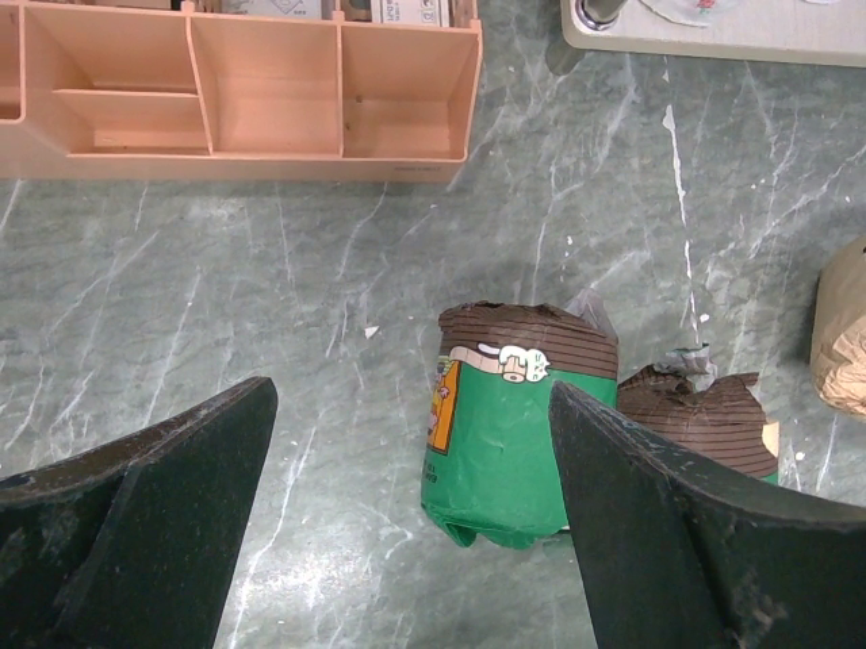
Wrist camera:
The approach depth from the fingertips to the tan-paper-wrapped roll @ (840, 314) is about 15.4 cm.
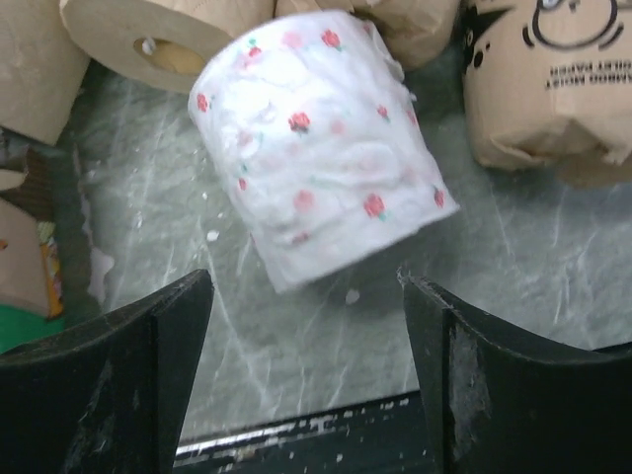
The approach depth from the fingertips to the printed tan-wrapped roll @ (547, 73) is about 9.7 cm.
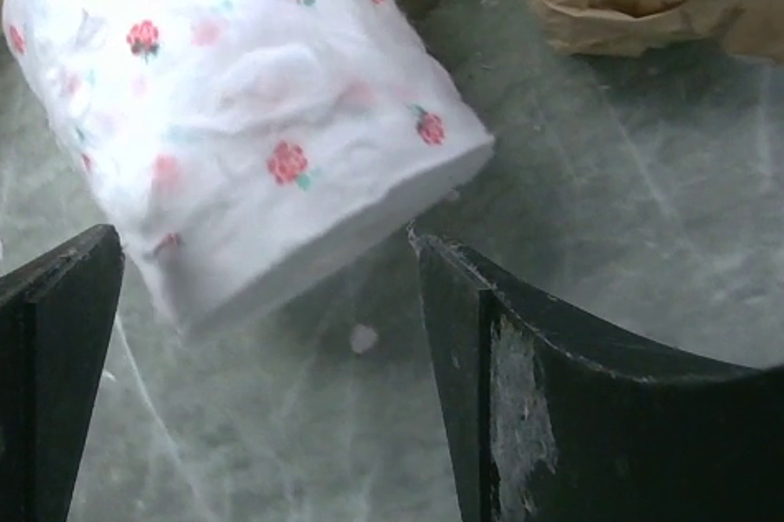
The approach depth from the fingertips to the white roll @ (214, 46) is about 4.0 cm.
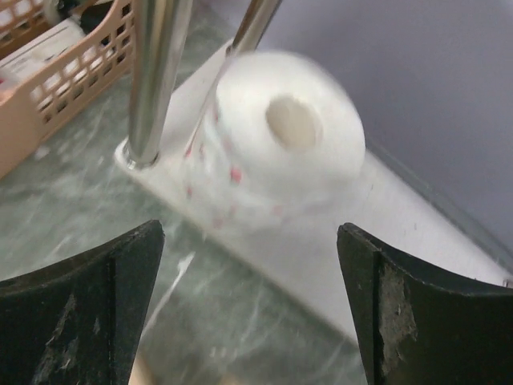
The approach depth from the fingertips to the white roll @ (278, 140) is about 6.6 cm.
